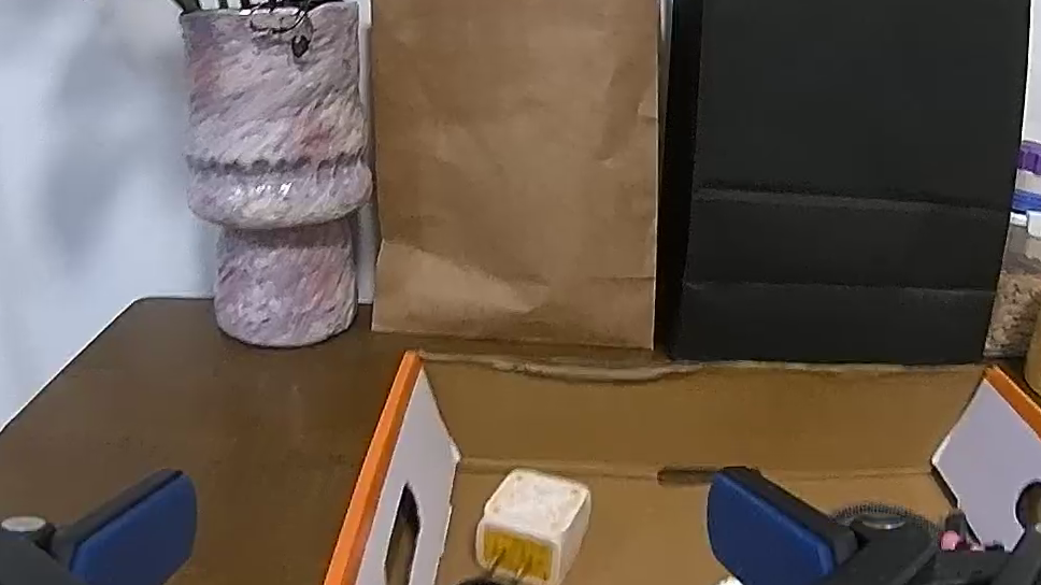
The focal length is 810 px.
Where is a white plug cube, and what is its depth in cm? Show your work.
Location: (530, 524)
Opposite edges: (481, 517), (582, 539)
Span in the image = √((582 − 481)² + (539 − 517)²) = 103 px
True span ≈ 4.6 cm
Depth = focal length × true span / span in the image = 810 × 4.6 / 103 = 36.2 cm
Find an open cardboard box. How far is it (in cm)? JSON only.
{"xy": [426, 452], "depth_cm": 37.4}
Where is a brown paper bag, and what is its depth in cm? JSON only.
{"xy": [513, 160], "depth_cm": 55.7}
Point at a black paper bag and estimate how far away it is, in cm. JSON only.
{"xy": [845, 140], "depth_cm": 48.5}
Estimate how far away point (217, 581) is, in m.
0.342
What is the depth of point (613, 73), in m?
0.537
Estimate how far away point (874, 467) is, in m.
0.407
